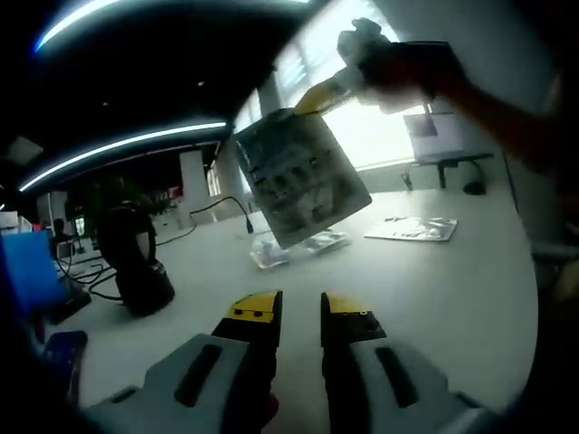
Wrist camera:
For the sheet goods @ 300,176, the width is 121 mm.
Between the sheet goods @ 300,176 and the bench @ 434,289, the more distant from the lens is the sheet goods.
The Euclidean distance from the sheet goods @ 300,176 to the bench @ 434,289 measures 190 mm.
